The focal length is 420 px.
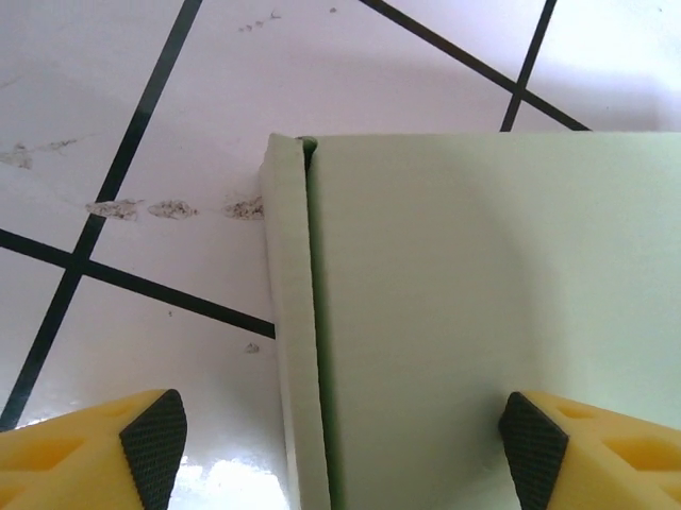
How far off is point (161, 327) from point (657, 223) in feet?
0.424

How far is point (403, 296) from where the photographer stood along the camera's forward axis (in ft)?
0.291

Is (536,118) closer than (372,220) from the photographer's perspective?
No

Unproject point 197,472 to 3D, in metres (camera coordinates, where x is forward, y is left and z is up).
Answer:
(0.112, 0.038, -0.058)

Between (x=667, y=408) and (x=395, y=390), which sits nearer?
(x=395, y=390)

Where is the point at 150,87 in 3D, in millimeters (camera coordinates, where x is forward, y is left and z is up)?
(107, 48, 43)

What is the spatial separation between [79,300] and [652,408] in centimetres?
14.7

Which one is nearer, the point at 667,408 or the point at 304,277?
the point at 304,277

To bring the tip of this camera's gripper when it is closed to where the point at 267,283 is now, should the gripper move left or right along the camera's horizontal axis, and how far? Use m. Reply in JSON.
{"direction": "left", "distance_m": 0.021}

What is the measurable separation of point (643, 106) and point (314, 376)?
0.522ft

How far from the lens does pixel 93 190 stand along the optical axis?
104 millimetres

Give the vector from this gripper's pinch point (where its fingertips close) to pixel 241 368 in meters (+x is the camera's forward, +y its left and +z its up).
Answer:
(0.021, 0.028, 0.004)

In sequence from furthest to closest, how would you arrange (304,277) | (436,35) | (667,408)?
(436,35), (667,408), (304,277)

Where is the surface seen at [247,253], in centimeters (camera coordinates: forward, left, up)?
(11.5, 2.5, 0.1)

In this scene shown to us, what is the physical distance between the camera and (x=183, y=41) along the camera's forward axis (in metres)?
0.109

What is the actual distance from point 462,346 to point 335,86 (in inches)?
3.14

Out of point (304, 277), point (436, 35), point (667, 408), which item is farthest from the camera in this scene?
point (436, 35)

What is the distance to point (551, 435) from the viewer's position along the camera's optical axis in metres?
0.074

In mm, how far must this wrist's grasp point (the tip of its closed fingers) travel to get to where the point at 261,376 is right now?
32

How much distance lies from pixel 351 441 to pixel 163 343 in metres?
0.055

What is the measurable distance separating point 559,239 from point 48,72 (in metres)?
0.128

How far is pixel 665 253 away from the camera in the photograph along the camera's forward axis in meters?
0.106

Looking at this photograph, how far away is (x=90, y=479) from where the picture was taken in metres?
0.062

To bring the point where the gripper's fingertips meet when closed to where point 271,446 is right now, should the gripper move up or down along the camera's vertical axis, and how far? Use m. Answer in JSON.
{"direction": "down", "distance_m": 0.019}

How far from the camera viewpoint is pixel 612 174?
0.103m

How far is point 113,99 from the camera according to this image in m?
0.104

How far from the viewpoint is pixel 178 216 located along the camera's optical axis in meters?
0.109
